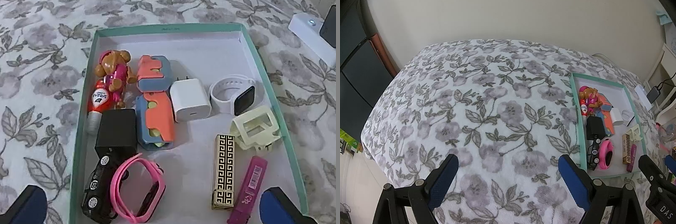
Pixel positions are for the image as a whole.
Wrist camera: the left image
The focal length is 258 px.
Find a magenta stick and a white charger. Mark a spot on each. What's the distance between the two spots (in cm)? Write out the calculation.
Magenta stick: at (247, 192), depth ≈ 23.9 cm
White charger: at (189, 101), depth ≈ 28.8 cm
Offset in the image plane ≈ 10.8 cm
Depth offset = 28.8 - 23.9 = 4.9 cm
Total distance = √(offset in the image plane² + depth offset²) = √(10.8² + 4.9²) = 11.9 cm
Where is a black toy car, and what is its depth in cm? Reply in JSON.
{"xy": [98, 190], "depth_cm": 22.8}
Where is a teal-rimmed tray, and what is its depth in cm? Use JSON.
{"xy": [295, 173], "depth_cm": 23.4}
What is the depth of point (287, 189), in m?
0.24
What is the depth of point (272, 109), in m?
0.29
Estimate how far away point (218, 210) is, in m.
0.24
